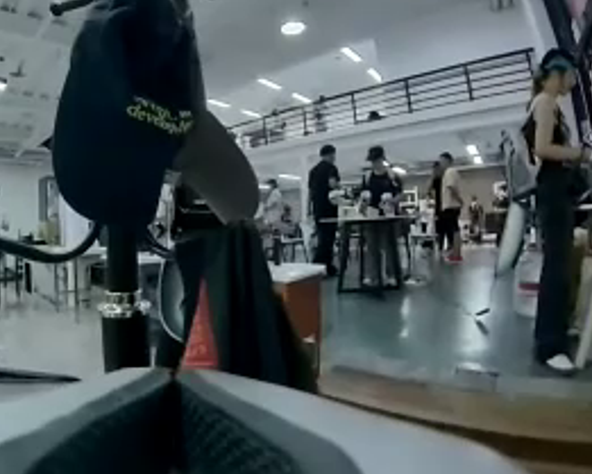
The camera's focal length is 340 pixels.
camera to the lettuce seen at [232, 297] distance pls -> not in the image
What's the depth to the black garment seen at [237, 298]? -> approximately 240 millimeters
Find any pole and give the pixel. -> [121, 302]
